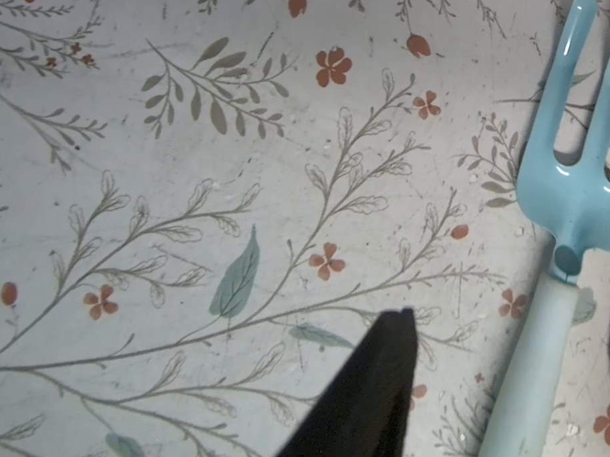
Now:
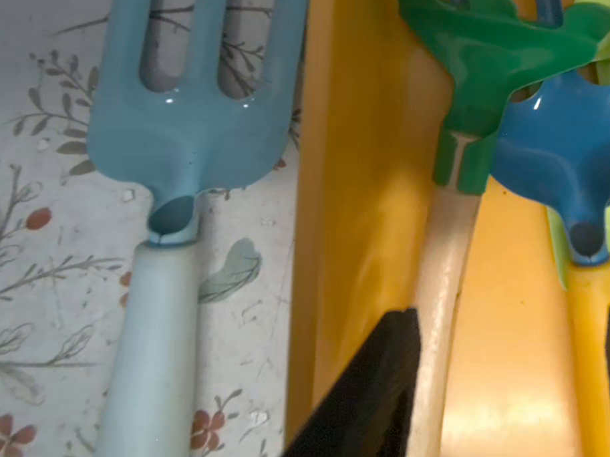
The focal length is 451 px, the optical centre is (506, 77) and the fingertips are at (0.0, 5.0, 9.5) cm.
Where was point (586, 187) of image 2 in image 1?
out of view
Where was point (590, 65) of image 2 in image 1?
out of view
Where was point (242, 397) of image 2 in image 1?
[564, 410]
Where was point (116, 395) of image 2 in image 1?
[521, 383]
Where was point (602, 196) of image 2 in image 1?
out of view
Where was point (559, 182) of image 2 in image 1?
out of view
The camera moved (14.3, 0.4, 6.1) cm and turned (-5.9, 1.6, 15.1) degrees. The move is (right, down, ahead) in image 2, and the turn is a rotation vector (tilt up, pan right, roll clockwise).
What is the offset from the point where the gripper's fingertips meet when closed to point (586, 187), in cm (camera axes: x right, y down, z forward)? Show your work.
Same point in image 1: out of view, so can't triangulate
Depth by eye ≈ 15.4 cm
Right of the camera ≈ 2.7 cm
Down from the camera ≈ 3.5 cm
From the fingertips = (right, down, depth) − fingertips = (2.7, 3.5, 15.4) − (0.0, 5.0, 9.5) = (2.7, -1.5, 5.9) cm
If I closed now, would that point be between the fingertips? no
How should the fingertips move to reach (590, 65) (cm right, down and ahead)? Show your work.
Same point in image 1: out of view, so can't triangulate
Depth by eye ≈ 16.3 cm
Right of the camera = (x − centre x) × depth ÷ focal length = (590 − 506) × 16.3 ÷ 451 = 3.0 cm
Down from the camera = (y − centre y) × depth ÷ focal length = (65 − 77) × 16.3 ÷ 451 = -0.4 cm
From the fingertips = (right, down, depth) − fingertips = (3.0, -0.4, 16.3) − (0.0, 5.0, 9.5) = (3.0, -5.4, 6.8) cm
If I closed now, would that point be between the fingertips? no
